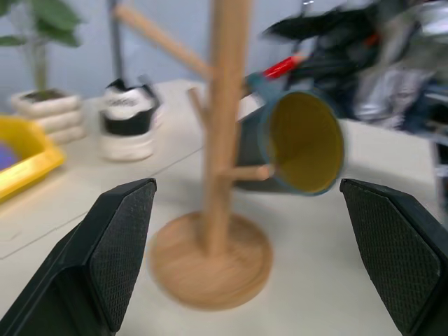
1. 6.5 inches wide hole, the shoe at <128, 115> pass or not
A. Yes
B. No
A.
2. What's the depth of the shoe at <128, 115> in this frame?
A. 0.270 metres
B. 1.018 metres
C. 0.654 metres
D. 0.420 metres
D.
